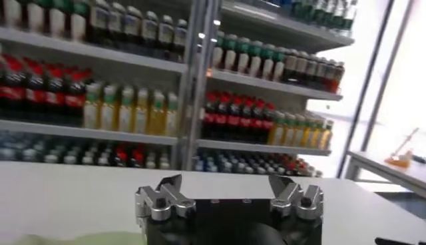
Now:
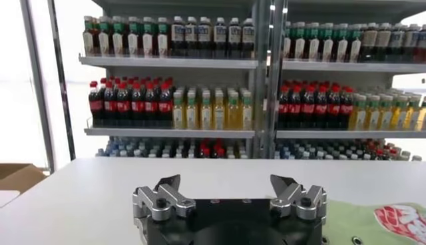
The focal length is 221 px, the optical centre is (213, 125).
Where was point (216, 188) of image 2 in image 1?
[100, 206]
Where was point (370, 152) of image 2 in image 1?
[284, 166]
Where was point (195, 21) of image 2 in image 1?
[122, 9]
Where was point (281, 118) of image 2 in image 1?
[207, 127]
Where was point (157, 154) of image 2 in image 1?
[59, 155]
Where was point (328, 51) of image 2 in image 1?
[255, 67]
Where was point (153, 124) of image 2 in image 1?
[56, 119]
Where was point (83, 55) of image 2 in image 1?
out of view
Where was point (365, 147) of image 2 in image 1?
[281, 161]
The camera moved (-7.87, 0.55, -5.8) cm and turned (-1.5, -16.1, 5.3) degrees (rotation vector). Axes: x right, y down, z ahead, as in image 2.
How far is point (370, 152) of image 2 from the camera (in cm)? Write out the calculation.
Same point in image 1: (284, 166)
Lens distortion: small
Without the rotation = (284, 166) rotated by (1.5, 16.1, -5.3) degrees = (365, 155)
Parallax in x = 365 - 370 = -5 px, too small to triangulate
Estimated depth ~ 125.5 cm
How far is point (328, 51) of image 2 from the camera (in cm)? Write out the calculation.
Same point in image 1: (255, 67)
Lens distortion: small
Without the rotation = (255, 67) rotated by (1.5, 16.1, -5.3) degrees = (319, 48)
Parallax in x = 319 - 328 = -9 px, too small to triangulate
Estimated depth ~ 112.7 cm
